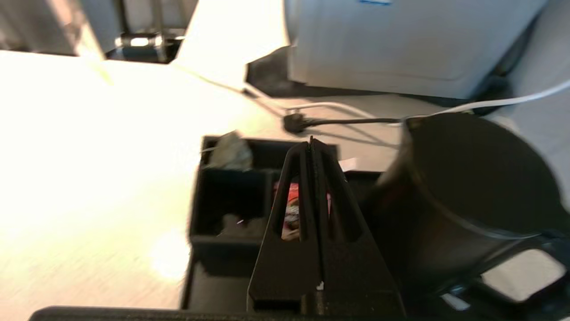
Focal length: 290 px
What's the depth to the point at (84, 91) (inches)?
19.4 in

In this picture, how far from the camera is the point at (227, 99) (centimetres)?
50.5 cm

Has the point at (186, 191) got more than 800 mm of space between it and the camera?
nope

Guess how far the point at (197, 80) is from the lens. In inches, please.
20.9 in

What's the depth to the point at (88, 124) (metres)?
0.450 m

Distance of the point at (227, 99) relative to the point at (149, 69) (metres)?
0.166 m

